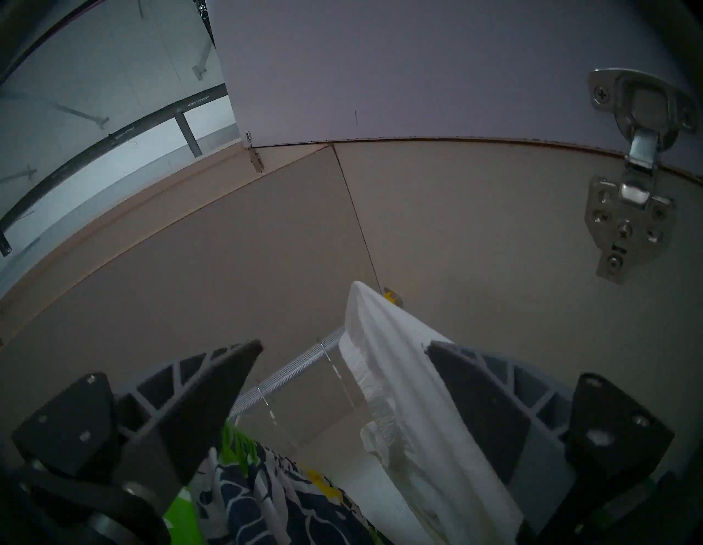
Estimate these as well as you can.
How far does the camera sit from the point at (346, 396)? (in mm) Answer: 536 mm from the camera.
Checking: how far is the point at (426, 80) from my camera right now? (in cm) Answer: The depth is 18.1 cm.
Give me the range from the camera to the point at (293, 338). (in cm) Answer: I'd say 40.1 cm.
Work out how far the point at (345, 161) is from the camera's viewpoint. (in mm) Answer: I'd estimate 341 mm.
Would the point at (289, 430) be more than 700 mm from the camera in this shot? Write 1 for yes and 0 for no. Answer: 0
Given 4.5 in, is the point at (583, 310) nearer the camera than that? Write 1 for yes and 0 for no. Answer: 0
